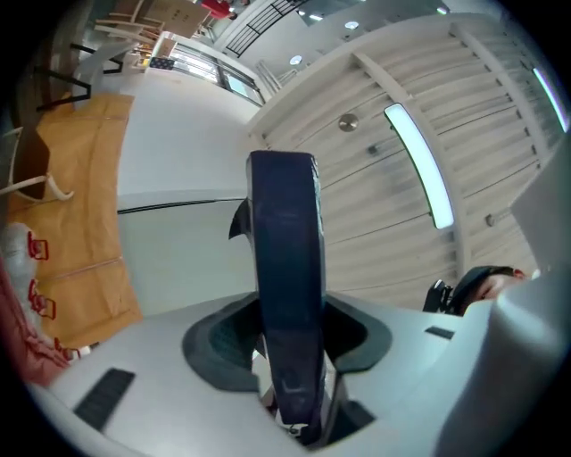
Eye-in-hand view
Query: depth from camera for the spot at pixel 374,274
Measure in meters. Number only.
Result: 1.84
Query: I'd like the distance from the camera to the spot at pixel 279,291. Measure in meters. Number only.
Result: 0.09
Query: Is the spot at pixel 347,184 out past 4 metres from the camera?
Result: No
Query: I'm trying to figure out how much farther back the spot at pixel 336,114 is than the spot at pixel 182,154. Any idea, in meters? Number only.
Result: 0.77
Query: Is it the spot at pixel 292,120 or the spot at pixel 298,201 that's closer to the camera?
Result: spot at pixel 298,201
